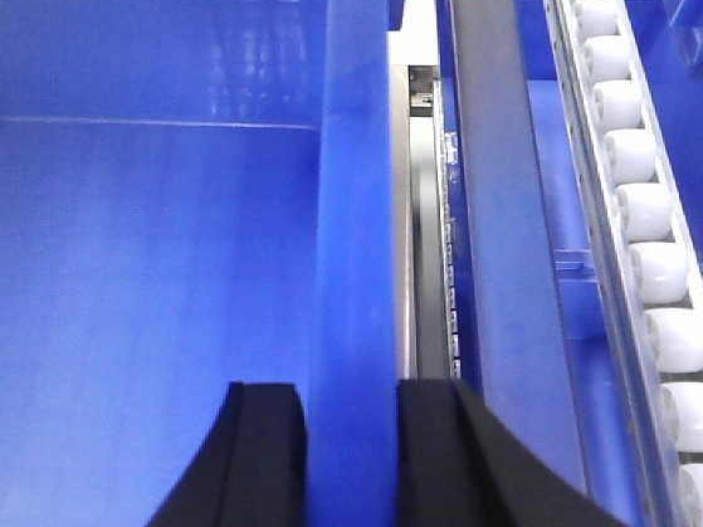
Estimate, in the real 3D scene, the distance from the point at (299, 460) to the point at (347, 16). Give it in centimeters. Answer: 13.9
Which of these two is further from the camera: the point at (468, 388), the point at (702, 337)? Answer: point at (702, 337)
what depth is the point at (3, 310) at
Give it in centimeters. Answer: 29.6
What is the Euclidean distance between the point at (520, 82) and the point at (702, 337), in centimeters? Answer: 15.6
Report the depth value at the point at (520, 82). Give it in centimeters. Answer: 33.5
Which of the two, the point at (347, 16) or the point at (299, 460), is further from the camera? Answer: point at (347, 16)
